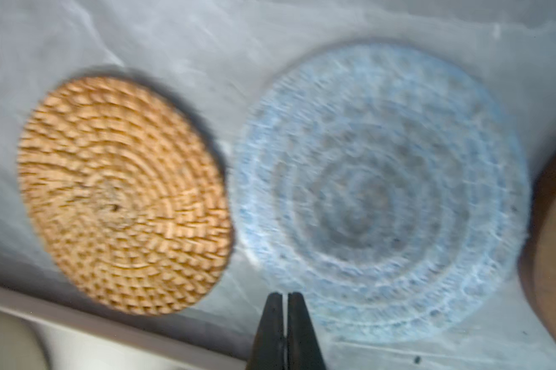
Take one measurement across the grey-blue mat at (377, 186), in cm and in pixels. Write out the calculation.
Physical size ≈ 10.8 cm
Edges: (266, 89), (496, 289)
Size in pixels = √((496 − 266)² + (289 − 89)²) = 305 px
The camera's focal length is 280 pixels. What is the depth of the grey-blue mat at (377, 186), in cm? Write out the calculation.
Depth = focal length × physical size / size in pixels = 280 × 10.8 / 305 = 9.9 cm
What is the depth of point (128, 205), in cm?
12.6
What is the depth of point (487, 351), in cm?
11.3
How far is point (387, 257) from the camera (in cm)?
10.6
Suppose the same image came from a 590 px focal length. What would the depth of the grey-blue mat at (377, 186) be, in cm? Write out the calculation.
Depth = focal length × physical size / size in pixels = 590 × 10.8 / 305 = 20.9 cm
